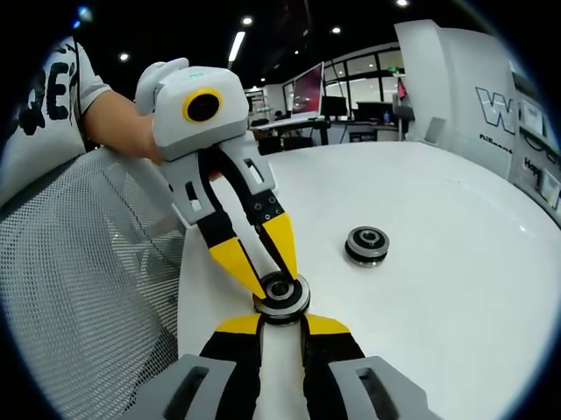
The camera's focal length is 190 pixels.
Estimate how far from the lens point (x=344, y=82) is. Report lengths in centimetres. 332.9 cm.
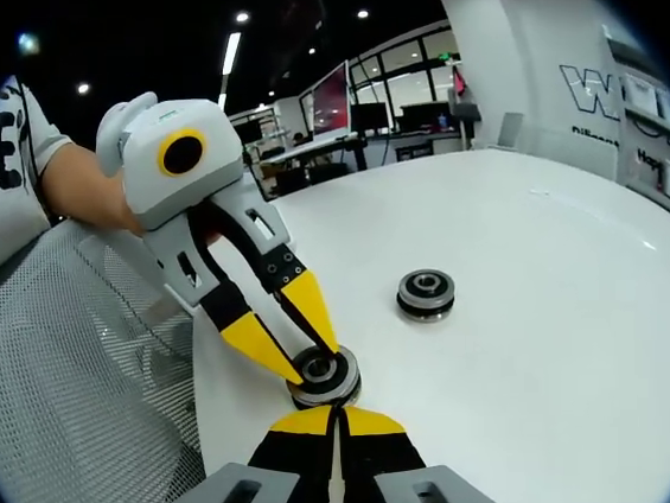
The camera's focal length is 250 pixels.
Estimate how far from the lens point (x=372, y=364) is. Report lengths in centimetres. 14.3 cm.
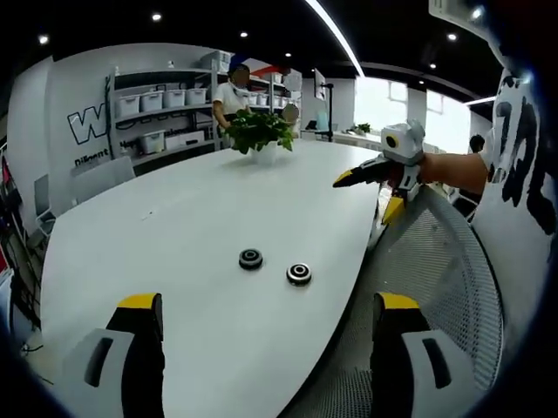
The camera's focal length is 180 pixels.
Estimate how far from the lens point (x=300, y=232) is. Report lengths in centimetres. 43.4 cm.
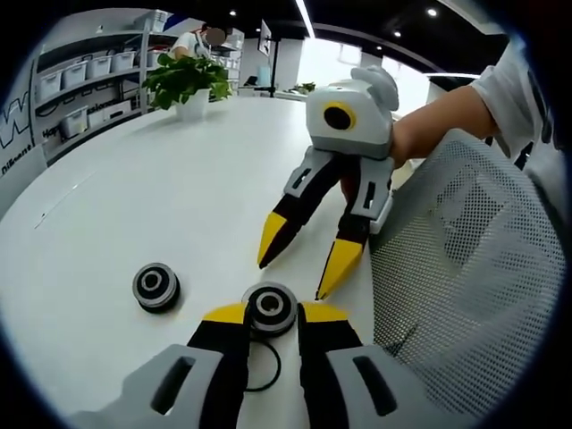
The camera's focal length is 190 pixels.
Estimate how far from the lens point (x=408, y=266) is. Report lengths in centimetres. 17.5 cm.
